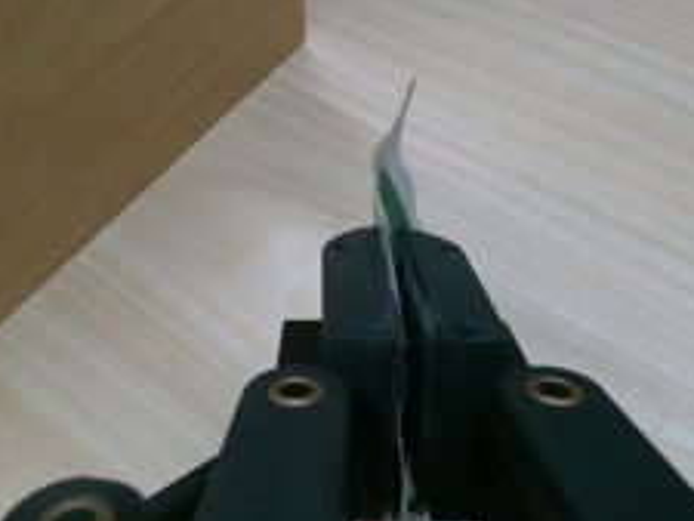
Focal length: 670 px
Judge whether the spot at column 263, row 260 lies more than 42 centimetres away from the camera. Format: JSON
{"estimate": false}
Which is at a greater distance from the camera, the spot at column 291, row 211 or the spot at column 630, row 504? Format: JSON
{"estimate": "spot at column 291, row 211"}
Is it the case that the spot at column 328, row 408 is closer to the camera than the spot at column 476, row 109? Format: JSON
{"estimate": true}
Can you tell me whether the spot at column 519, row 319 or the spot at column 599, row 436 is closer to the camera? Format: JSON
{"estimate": "spot at column 599, row 436"}
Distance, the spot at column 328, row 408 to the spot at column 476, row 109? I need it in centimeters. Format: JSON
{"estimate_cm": 14.6}
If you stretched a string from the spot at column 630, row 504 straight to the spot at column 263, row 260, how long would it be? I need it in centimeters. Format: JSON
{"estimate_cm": 12.2}
